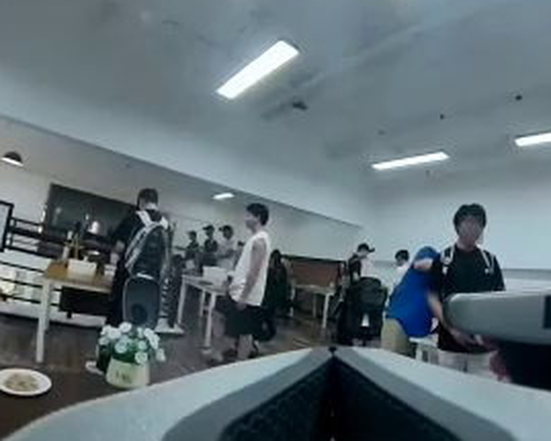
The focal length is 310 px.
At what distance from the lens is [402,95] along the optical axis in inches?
136.23

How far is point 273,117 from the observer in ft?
15.829

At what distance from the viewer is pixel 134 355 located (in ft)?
2.822

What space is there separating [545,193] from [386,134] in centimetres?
259.2

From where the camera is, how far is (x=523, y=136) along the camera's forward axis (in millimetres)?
2687

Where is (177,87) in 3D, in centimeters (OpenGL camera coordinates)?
(-139.3, 179.5, -404.8)

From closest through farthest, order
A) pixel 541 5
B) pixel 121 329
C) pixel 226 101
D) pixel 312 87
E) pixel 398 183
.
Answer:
pixel 121 329, pixel 541 5, pixel 312 87, pixel 226 101, pixel 398 183

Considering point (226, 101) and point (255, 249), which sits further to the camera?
point (226, 101)

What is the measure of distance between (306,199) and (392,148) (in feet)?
5.544

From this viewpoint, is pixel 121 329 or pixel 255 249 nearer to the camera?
pixel 121 329

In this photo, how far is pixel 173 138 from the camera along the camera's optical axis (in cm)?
403.8

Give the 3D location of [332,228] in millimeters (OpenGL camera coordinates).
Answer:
(1222, -184, -6573)

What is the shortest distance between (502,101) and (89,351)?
5.296 metres

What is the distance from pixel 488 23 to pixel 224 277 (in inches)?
170.12

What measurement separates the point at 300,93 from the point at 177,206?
4449 millimetres

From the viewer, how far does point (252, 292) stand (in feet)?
8.730

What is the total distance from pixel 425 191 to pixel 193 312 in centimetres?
459.9

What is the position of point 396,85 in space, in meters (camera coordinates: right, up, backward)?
(1.421, 1.649, -3.327)

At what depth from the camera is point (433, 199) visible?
4.868 m

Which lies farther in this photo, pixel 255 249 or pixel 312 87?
pixel 312 87

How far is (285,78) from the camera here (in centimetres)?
383.1

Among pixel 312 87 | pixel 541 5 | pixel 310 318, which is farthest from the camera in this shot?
pixel 310 318

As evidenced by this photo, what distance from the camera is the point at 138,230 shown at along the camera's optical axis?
2.371 meters
